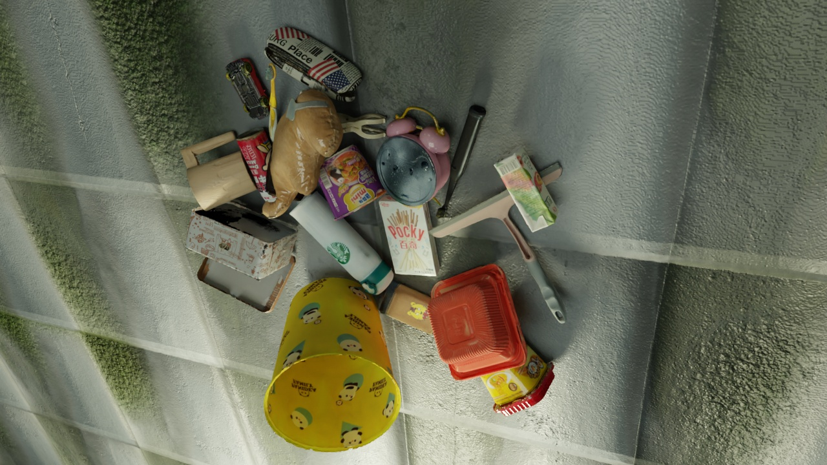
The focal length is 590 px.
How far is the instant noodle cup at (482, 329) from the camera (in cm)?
103.8
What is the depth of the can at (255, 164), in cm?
109.1
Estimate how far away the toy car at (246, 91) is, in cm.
102.6
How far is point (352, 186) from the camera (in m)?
0.96
